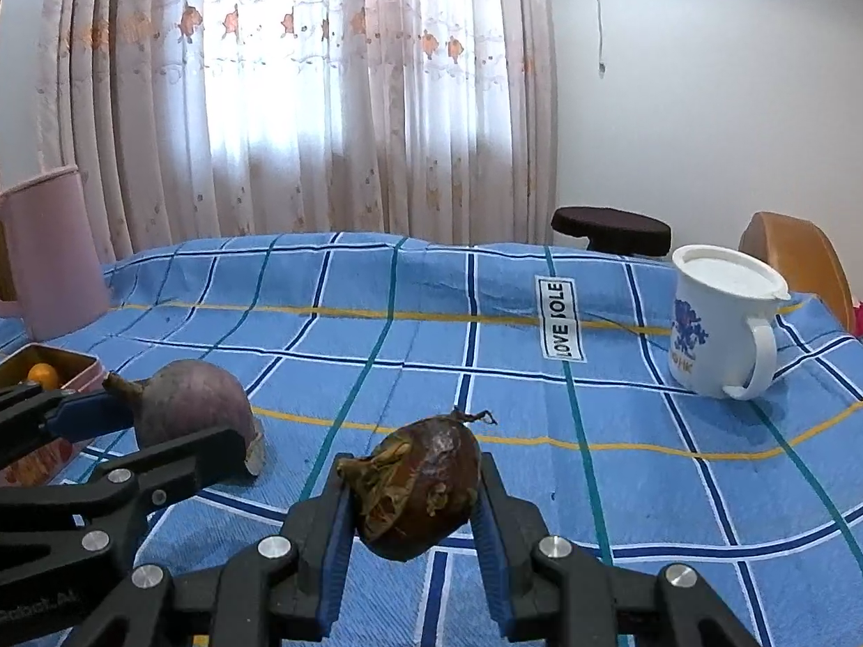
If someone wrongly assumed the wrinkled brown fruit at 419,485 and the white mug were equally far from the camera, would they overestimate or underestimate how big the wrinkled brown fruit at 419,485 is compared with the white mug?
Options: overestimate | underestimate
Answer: overestimate
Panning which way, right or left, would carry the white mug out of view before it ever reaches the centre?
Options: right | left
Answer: left
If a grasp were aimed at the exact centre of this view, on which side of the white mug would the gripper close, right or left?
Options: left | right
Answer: left
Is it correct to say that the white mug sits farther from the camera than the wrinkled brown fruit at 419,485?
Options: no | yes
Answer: yes
